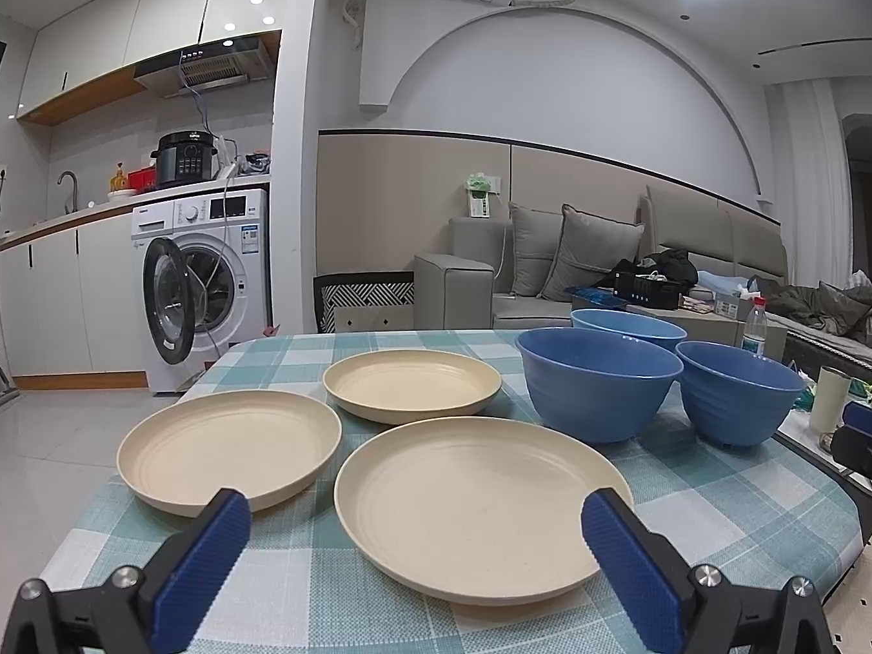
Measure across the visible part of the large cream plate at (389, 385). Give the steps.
True size ≈ 19.4 cm
Opposite edges: (325, 387), (500, 387)
Apparent size = 500 - 325 = 175 px
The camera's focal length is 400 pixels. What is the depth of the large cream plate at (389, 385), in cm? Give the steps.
Depth = focal length × true size / apparent size = 400 × 19.4 / 175 = 44.3 cm
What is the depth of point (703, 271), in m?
1.908
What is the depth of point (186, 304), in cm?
110.8
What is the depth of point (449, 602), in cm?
18.5
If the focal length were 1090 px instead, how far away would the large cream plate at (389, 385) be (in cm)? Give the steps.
Depth = focal length × true size / apparent size = 1090 × 19.4 / 175 = 120.8 cm
